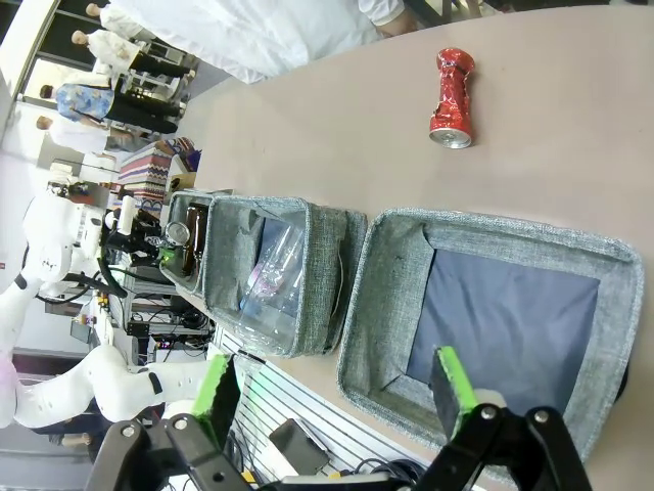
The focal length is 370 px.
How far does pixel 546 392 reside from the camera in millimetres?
310

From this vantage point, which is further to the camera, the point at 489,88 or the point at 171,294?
the point at 171,294

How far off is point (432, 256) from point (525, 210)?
12.4cm

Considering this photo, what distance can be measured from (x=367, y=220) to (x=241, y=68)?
1.931 ft

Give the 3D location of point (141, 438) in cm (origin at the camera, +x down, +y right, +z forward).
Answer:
(5.3, -5.3, 8.7)

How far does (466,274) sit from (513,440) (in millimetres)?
327

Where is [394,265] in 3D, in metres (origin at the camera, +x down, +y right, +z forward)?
(0.016, 0.082, 0.447)

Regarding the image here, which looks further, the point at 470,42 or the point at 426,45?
the point at 426,45

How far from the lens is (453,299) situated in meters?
0.407

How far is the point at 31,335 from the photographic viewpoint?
4012 mm

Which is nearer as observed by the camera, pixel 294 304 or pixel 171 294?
pixel 294 304

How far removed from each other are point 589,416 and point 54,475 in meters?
4.726

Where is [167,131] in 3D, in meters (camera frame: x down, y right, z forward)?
(-1.506, -2.003, 4.122)

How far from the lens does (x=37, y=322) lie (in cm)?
402.2

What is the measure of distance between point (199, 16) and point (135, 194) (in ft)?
5.908

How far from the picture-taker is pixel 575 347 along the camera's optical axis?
296mm

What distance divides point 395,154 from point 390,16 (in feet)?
1.362

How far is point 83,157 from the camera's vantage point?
4.643m

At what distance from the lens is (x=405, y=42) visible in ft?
1.711

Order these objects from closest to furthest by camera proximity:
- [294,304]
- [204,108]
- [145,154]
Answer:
[294,304] < [145,154] < [204,108]

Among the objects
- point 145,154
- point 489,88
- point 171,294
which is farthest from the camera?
point 171,294

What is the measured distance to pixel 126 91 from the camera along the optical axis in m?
4.039

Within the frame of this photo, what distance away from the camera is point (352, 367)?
41.8cm
